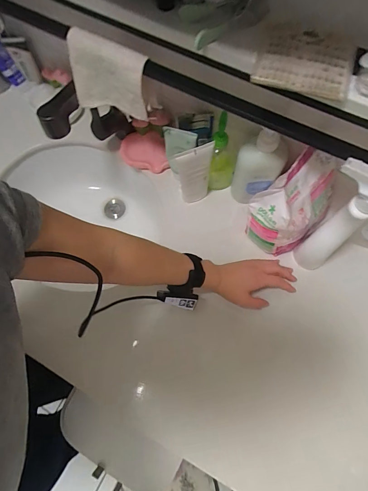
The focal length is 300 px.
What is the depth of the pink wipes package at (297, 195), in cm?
54.4
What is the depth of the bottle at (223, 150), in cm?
60.8
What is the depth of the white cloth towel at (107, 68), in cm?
47.3
